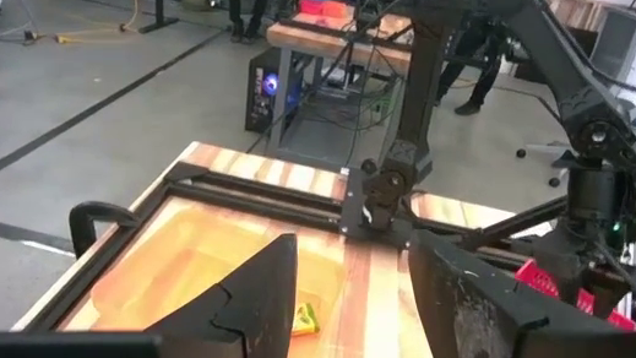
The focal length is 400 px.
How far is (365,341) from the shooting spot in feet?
1.657

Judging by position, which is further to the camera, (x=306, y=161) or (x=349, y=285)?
(x=306, y=161)

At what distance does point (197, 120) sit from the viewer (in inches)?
109.36

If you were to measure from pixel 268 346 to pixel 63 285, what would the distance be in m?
0.534

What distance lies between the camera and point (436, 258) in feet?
0.283

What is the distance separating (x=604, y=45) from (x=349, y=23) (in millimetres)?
1731

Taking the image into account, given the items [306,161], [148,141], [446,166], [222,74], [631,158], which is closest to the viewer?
[631,158]

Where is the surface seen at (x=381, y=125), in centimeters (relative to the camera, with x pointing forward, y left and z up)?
(274.7, -44.0, 36.8)

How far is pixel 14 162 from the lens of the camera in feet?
6.865

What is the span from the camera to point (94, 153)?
2.264m

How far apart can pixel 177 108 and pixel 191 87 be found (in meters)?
0.418

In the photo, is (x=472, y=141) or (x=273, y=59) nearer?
(x=273, y=59)

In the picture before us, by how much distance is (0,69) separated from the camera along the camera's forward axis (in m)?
3.016

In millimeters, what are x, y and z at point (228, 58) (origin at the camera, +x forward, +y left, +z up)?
(3953, 891, 1202)

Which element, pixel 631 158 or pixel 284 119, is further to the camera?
pixel 284 119

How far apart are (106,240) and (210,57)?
3.667 m

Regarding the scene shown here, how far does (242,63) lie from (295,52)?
2094mm

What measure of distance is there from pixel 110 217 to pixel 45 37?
4.087 meters

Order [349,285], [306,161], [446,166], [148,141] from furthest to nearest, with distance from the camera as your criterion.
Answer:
[446,166], [148,141], [306,161], [349,285]

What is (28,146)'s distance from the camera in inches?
88.20

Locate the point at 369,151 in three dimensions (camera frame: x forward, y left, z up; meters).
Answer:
(2.418, -0.313, 0.168)

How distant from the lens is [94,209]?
22.71 inches

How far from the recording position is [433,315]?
8.9cm
